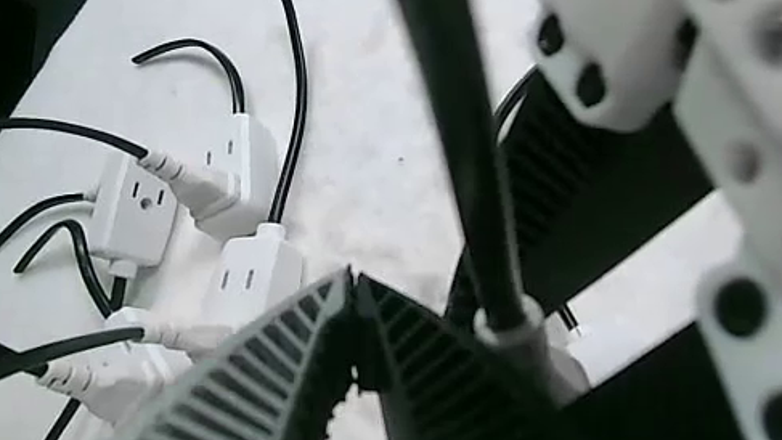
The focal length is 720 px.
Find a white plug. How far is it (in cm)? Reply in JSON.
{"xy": [134, 209], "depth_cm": 31.2}
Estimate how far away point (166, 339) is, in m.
0.230
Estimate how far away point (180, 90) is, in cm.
37.5
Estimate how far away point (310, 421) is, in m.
0.096
